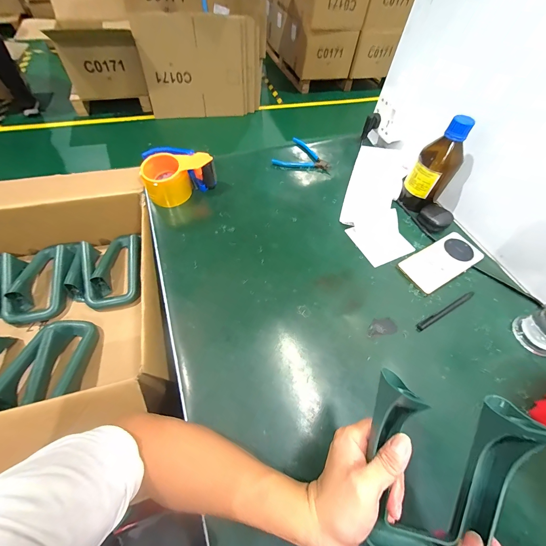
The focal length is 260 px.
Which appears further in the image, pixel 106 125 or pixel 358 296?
pixel 106 125

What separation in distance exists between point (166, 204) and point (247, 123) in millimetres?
1883

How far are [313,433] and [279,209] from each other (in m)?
0.41

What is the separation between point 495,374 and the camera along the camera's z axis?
0.40 m

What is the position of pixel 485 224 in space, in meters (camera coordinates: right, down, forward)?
(0.439, -0.099, 0.539)

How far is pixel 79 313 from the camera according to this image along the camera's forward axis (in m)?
0.55

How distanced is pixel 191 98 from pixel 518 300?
2340mm

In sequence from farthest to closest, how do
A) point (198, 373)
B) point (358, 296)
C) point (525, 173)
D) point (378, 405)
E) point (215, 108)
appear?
1. point (215, 108)
2. point (525, 173)
3. point (358, 296)
4. point (198, 373)
5. point (378, 405)

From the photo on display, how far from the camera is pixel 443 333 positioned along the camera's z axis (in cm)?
42.8

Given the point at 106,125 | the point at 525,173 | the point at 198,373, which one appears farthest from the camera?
the point at 106,125

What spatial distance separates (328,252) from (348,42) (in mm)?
2572

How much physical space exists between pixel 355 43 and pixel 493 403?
2858mm

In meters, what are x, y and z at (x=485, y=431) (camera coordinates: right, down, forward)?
(0.194, 0.145, 0.239)

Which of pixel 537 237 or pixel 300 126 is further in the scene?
pixel 300 126

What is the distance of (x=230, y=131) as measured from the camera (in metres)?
2.04

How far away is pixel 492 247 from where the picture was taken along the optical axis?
522 mm

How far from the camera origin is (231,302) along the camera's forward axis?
436 mm

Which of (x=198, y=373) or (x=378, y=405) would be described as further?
(x=198, y=373)

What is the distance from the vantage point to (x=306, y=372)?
38.4cm

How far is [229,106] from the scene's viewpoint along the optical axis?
2.09 m

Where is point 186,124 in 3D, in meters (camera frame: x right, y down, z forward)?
(-0.673, -1.150, 2.019)

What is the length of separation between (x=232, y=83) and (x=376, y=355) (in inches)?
88.76

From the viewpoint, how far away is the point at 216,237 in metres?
0.51
